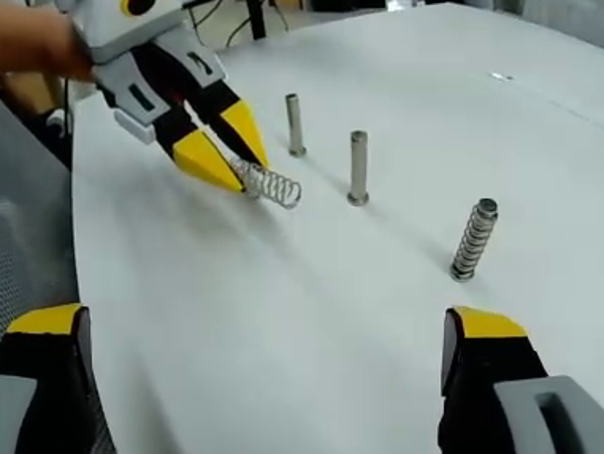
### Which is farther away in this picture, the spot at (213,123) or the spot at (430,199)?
spot at (430,199)

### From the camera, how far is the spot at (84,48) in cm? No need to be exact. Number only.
18

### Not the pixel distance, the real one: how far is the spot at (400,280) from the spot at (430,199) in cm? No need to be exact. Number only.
8

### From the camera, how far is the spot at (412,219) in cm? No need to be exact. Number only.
24

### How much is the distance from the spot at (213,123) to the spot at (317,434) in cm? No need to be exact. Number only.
20

